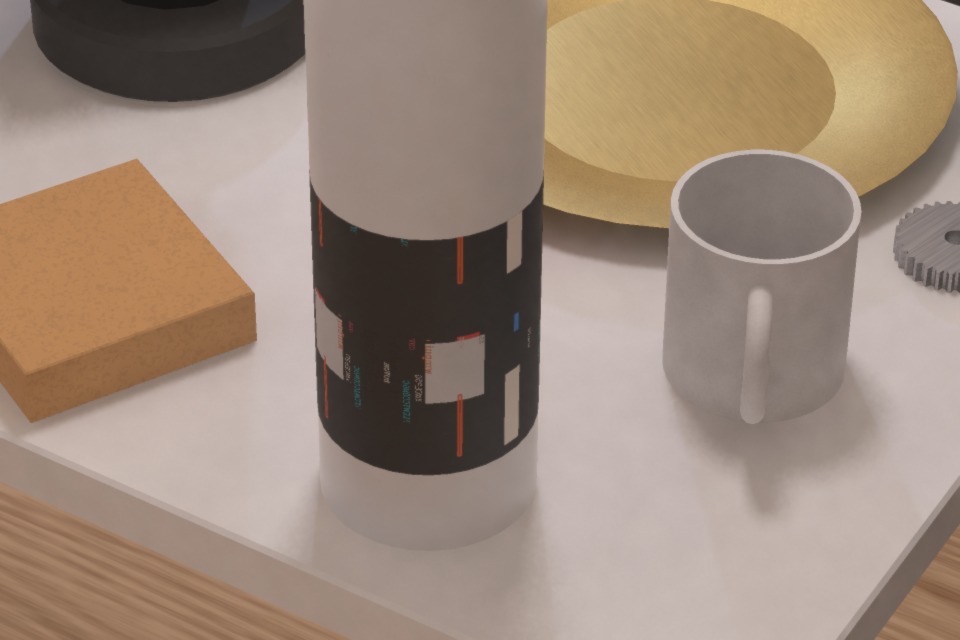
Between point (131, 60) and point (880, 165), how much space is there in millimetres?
348

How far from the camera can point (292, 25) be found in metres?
1.511

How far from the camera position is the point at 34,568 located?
2415 millimetres

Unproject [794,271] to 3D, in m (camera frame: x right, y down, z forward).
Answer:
(0.125, -0.019, 1.282)

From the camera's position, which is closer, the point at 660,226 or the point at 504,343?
the point at 504,343

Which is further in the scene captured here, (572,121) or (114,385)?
(572,121)

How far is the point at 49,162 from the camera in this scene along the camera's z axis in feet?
4.819

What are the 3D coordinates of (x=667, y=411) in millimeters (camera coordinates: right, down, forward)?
(78, 38, 1336)

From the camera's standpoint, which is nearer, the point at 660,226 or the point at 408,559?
the point at 408,559

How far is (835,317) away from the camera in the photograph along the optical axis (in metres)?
1.312

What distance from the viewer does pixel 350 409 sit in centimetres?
123.8

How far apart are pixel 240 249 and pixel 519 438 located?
0.711ft

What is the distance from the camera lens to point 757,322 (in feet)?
4.162

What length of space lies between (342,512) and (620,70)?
0.335 meters

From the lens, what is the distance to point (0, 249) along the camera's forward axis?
1374 millimetres

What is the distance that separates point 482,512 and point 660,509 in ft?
0.248

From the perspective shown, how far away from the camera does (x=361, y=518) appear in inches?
50.00
